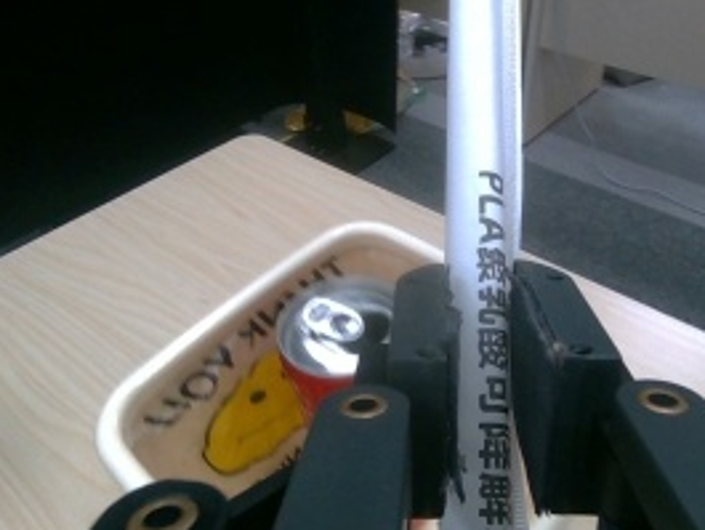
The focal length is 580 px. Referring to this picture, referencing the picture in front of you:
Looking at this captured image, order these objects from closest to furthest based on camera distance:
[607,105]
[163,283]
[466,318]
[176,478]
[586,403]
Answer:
[586,403], [466,318], [176,478], [163,283], [607,105]

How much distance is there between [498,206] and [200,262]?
0.44m

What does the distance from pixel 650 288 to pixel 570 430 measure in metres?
1.40

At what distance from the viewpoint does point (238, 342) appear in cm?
26.3

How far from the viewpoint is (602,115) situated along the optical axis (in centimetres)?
188.0

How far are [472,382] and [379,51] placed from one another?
160.1 cm

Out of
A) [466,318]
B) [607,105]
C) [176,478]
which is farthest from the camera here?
[607,105]

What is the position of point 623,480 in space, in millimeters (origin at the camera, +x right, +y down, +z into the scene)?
(32, 26, 66)

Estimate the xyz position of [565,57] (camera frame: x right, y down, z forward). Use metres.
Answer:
(0.657, -0.642, 1.720)

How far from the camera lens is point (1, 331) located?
0.47m

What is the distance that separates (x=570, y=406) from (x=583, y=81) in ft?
6.80

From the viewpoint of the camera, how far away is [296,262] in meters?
0.27

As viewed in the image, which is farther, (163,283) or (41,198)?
(41,198)

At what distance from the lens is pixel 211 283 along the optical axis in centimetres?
49.3

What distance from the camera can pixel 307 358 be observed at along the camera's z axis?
226 millimetres

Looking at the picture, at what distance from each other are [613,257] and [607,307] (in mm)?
1059

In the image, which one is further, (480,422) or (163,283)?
(163,283)

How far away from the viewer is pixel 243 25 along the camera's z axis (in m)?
1.32

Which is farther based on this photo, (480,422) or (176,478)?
(176,478)

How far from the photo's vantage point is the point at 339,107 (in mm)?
1660

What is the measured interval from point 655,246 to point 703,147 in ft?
1.79

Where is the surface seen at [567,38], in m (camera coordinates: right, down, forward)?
(0.569, -0.599, 1.470)

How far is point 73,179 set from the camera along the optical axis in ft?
3.94
